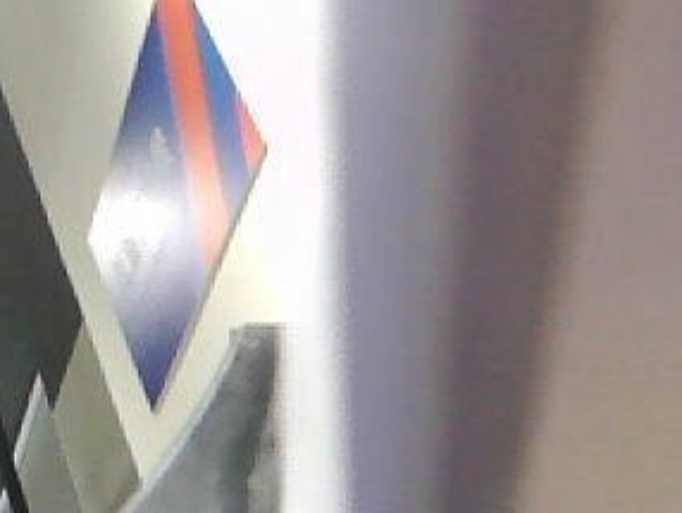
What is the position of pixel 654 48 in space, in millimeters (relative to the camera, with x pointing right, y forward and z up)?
(123, 459, 81)

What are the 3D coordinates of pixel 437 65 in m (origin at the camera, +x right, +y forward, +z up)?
(0.013, 0.158, 0.026)

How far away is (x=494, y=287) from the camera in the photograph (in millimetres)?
296

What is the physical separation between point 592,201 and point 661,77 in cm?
5.6

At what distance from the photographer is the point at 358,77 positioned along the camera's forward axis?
282 millimetres

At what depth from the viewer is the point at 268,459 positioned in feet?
0.297

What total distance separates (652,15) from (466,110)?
317 mm

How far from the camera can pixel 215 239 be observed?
133.5 cm

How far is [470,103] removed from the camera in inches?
6.64

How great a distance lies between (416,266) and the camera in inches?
6.25

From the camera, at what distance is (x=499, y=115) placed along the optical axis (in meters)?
0.266

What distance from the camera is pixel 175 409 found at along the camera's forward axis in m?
1.491

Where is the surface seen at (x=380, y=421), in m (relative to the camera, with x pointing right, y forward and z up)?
(0.003, 0.099, -0.013)

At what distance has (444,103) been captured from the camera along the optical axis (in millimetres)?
152
